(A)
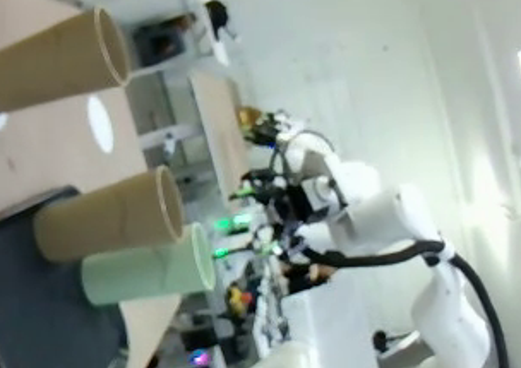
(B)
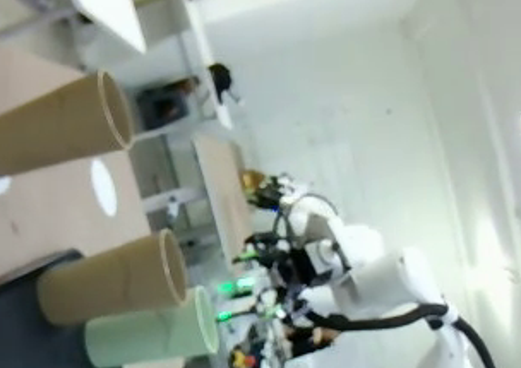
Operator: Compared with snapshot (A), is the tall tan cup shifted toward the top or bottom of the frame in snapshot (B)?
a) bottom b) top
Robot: a
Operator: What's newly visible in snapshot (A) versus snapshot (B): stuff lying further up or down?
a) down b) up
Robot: a
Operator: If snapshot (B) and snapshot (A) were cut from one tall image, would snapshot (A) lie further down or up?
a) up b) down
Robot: b
